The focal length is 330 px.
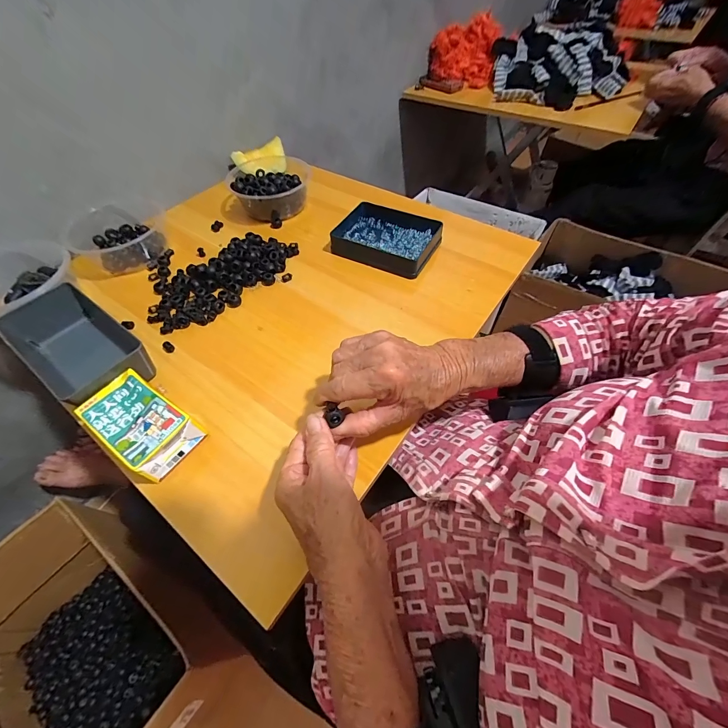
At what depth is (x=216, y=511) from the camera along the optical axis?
12.09 inches

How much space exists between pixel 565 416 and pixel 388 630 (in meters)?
0.185

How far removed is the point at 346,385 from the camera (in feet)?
0.902

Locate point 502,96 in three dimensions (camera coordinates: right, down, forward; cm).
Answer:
(37.4, -72.5, 90.1)

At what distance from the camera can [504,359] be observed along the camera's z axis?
0.315 metres

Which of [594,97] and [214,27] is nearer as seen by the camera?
[214,27]

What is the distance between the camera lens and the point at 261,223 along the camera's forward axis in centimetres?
58.2

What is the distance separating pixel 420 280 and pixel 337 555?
38.1 cm

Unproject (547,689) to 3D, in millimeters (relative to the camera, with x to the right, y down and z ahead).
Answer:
(85, 151, 157)

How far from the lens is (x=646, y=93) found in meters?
0.829

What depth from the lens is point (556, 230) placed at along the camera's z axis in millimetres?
956

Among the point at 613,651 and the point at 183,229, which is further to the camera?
the point at 183,229

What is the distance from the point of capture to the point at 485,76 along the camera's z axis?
3.345 feet

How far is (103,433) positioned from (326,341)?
0.807 ft

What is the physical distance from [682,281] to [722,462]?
0.982 m

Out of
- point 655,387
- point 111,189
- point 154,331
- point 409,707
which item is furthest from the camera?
point 111,189

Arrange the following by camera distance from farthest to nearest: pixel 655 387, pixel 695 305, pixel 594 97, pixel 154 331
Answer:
pixel 594 97, pixel 154 331, pixel 695 305, pixel 655 387

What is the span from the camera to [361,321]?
44.5 centimetres

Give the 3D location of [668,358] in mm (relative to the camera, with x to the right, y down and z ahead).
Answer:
(237, -4, 263)

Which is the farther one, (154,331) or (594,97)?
(594,97)

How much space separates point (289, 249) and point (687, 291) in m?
1.020

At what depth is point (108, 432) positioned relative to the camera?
1.035 feet

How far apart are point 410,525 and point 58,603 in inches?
32.59
